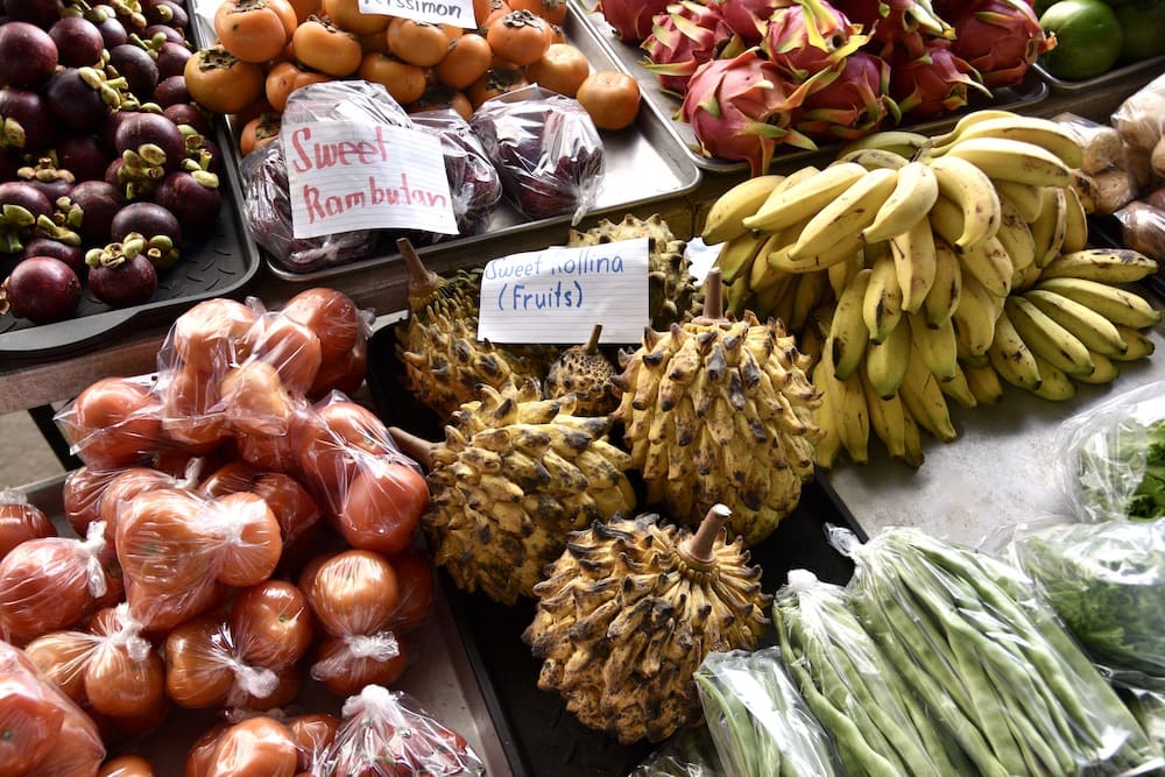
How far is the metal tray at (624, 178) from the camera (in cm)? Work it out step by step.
Edges: (274, 275), (581, 14)
Actual span ~ 36.1 cm
Span in the image = sqrt((581 - 274)**2 + (275 - 14)**2) = 403 px
Focal length ~ 1190 px
Depth = focal length * actual span / span in the image = 1190 * 36.1 / 403 = 106.6 cm
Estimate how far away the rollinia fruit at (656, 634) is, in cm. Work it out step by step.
Edges: (527, 626), (768, 626)
Actual span ~ 14.2 cm
Span in the image = 768 - 527 = 241 px
Depth = focal length * actual span / span in the image = 1190 * 14.2 / 241 = 70.1 cm
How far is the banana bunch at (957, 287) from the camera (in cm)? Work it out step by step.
Edges: (727, 302), (1085, 152)
Actual span ~ 28.9 cm
Span in the image = sqrt((1085 - 727)**2 + (302 - 152)**2) = 388 px
Depth = focal length * actual span / span in the image = 1190 * 28.9 / 388 = 88.6 cm
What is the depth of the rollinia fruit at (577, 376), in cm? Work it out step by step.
Edges: (597, 324), (597, 416)
Actual span ~ 6.4 cm
Span in the image = 416 - 324 = 92 px
Depth = focal length * actual span / span in the image = 1190 * 6.4 / 92 = 82.8 cm
